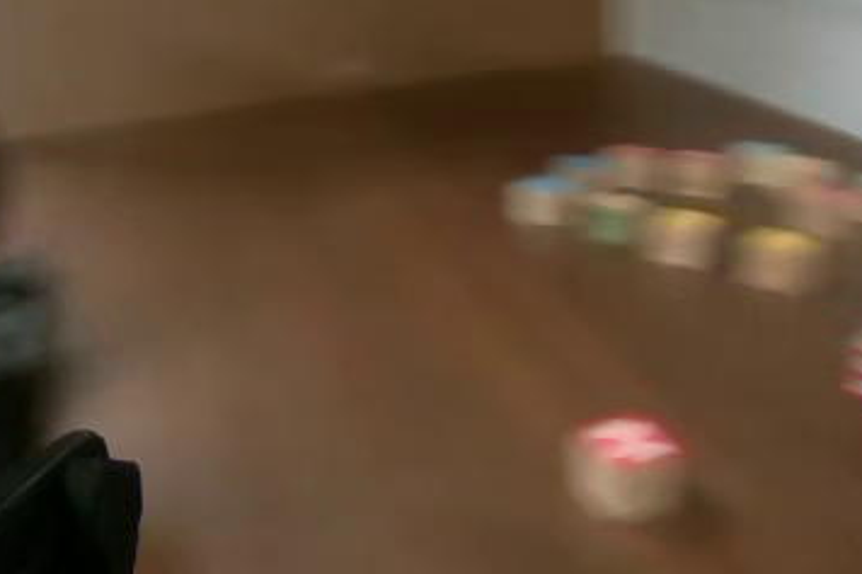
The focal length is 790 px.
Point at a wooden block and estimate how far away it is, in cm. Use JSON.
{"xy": [783, 255], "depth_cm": 52.1}
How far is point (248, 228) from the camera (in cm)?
63.2
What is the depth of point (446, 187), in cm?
70.6
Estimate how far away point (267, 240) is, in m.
0.613
